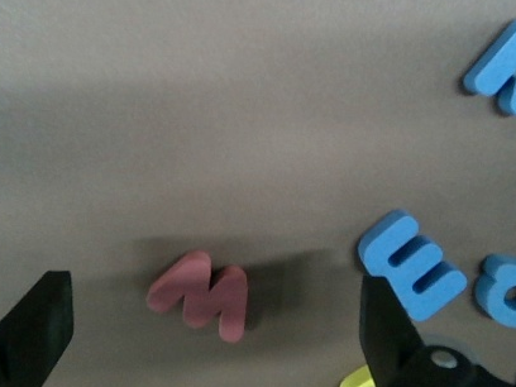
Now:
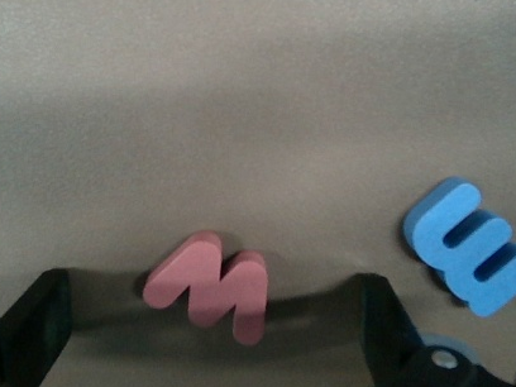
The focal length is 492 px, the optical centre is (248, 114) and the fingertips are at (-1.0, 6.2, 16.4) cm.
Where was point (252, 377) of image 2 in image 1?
[233, 367]
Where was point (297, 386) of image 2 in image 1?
[270, 374]
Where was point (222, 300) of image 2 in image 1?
[211, 306]
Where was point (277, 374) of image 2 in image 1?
[254, 365]
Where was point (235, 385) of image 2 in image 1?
[220, 373]
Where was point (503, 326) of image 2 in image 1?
[436, 329]
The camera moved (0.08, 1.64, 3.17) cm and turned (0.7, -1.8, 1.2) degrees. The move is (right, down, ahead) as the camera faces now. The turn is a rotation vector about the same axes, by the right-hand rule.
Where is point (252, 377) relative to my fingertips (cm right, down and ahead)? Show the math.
Same point in image 1: (233, 367)
Lens distortion: small
Without the rotation = (233, 367) rotated by (-0.7, 1.8, -1.2) degrees = (254, 375)
Parallax in x = 254 − 252 = 2 px, too small to triangulate
Depth by eye ≈ 14.7 cm
Right of the camera = (x − centre x) × depth / focal length = (252 − 248) × 14.7 / 492 = 0.1 cm
Down from the camera = (y − centre y) × depth / focal length = (377 − 114) × 14.7 / 492 = 7.9 cm
From the fingertips = (right, down, depth) − fingertips = (0.1, 7.9, 14.7) − (-1.0, 6.2, 16.4) = (1.1, 1.7, -1.7) cm
Between the fingers? maybe
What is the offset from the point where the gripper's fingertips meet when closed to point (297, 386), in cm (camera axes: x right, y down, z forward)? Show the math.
Same point in image 1: (270, 374)
Lens distortion: small
Without the rotation = (270, 374) rotated by (-0.7, 1.8, -1.2) degrees = (291, 382)
Parallax in x = 291 − 297 = -6 px, too small to triangulate
Depth by eye ≈ 14.8 cm
Right of the camera = (x − centre x) × depth / focal length = (297 − 248) × 14.8 / 492 = 1.5 cm
Down from the camera = (y − centre y) × depth / focal length = (386 − 114) × 14.8 / 492 = 8.2 cm
From the fingertips = (right, down, depth) − fingertips = (1.5, 8.2, 14.8) − (-1.0, 6.2, 16.4) = (2.5, 2.0, -1.6) cm
Between the fingers? no
